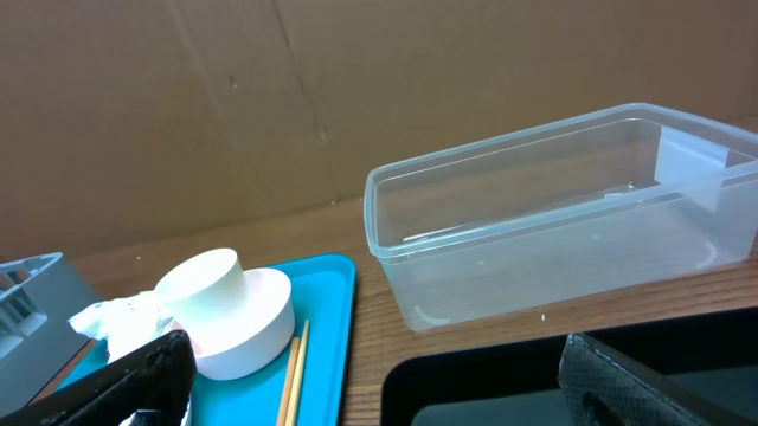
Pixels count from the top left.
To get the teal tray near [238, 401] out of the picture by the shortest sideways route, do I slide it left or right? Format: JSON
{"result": "left"}
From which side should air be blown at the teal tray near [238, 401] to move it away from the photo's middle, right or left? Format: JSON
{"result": "right"}
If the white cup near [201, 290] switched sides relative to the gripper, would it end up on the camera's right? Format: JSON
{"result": "yes"}
